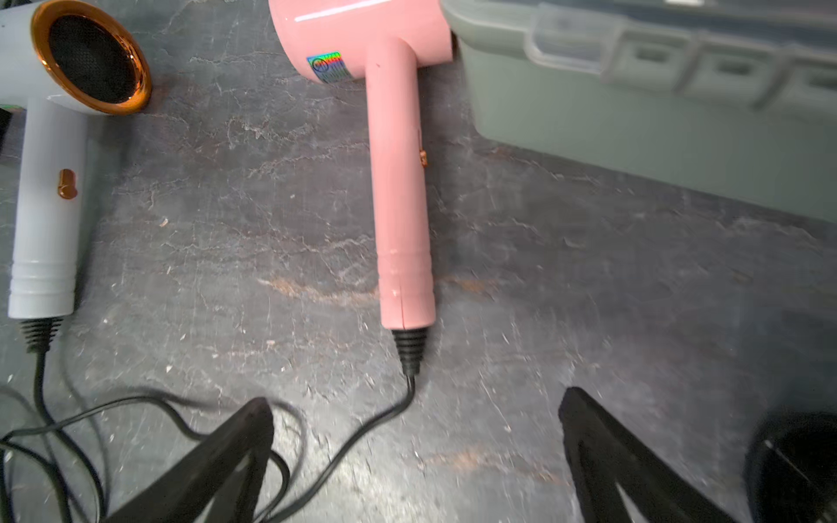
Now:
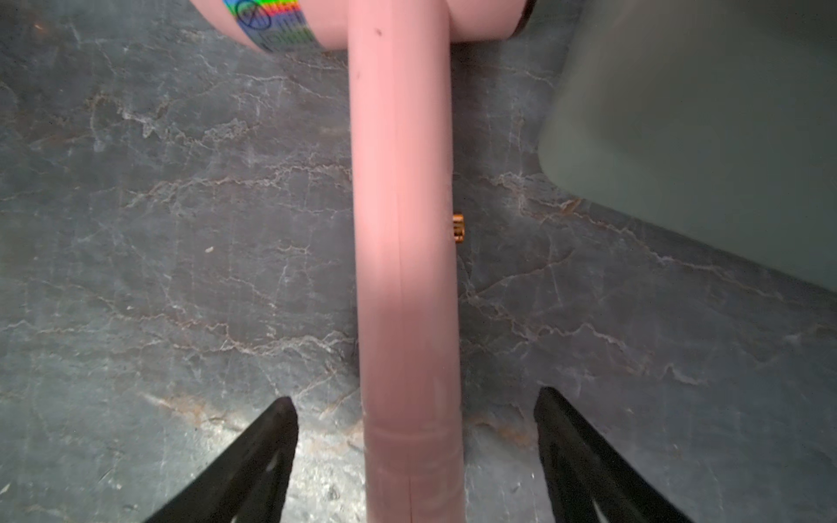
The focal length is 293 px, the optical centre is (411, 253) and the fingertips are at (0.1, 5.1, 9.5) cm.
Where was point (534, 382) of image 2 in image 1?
[480, 254]
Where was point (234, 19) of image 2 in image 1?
[310, 68]
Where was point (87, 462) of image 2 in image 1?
[227, 319]
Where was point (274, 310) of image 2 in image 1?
[329, 226]
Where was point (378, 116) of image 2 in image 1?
[379, 105]
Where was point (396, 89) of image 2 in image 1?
[387, 91]
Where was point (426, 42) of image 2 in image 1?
[403, 68]
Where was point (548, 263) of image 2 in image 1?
[487, 185]
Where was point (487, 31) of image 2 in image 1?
[436, 60]
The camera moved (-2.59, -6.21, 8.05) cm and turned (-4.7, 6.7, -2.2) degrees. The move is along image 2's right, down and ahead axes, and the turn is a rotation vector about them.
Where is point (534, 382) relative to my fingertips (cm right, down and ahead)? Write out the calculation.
In image 1: (480, 254)
Lens distortion: small
With the camera's turn undone = (480, 254) rotated by (4.7, -6.7, 2.2) degrees = (445, 232)
Disparity in y = 232 - 382 = -150 px
Pixels from centre = 232 - 253 = -21 px
Depth = (focal length * move down - pixels from centre * move ahead) / disparity = (293 * (-6.21) - (-21) * 8.05) / (-150) = (-1819.53 - (-169.05)) / (-150) = -1650.48 / (-150) = 11.0 cm
Right of the camera ~ 4.6 cm
Down from the camera ~ 4.5 cm
Offset = (right, down, depth) - fingertips = (4.6, 4.5, 11.0) - (0.1, 5.1, 9.5) = (4.5, -0.6, 1.5) cm
Between the fingers? no
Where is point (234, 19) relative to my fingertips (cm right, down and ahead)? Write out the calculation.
In image 1: (310, 68)
Lens distortion: small
With the camera's turn undone = (310, 68) rotated by (4.7, -6.7, 2.2) degrees = (271, 17)
Disparity in x = 271 - 234 = 37 px
Pixels from centre = 271 - 411 = -140 px
Depth = (focal length * move right - pixels from centre * move ahead) / disparity = (293 * (-2.59) - (-140) * 8.05) / 37 = (-758.87 - (-1127)) / 37 = 368.13 / 37 = 9.9 cm
Right of the camera ~ -6.0 cm
Down from the camera ~ -7.4 cm
Offset = (right, down, depth) - fingertips = (-6.0, -7.4, 9.9) - (0.1, 5.1, 9.5) = (-6.1, -12.5, 0.4) cm
Between the fingers? no
